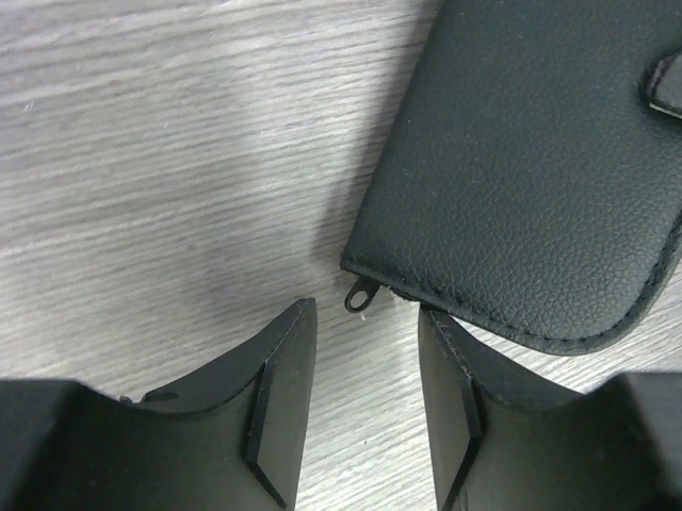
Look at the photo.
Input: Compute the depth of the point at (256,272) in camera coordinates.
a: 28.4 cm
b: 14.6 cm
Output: b: 14.6 cm
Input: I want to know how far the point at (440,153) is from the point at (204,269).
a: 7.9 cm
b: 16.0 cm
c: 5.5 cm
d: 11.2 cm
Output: a: 7.9 cm
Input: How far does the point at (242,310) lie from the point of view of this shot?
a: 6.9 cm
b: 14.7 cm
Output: b: 14.7 cm
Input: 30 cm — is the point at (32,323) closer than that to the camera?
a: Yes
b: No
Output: a: Yes
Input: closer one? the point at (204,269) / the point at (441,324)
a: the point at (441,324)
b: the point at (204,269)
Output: a: the point at (441,324)
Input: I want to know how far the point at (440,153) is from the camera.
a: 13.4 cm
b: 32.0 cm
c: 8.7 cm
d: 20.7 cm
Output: a: 13.4 cm
